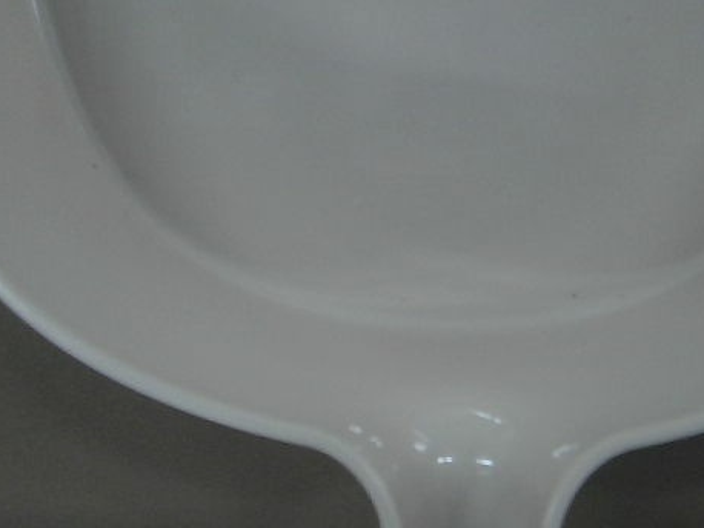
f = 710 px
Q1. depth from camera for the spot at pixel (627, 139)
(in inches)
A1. About 6.7 in.

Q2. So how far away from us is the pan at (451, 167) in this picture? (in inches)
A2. About 6.8 in.

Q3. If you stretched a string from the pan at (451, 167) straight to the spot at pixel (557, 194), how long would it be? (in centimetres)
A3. About 2.7 cm.

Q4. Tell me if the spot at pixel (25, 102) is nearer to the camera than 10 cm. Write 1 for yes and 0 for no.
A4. 0

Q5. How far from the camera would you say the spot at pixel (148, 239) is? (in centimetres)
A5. About 17.5 cm.

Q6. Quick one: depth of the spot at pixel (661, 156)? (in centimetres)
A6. About 17.0 cm.

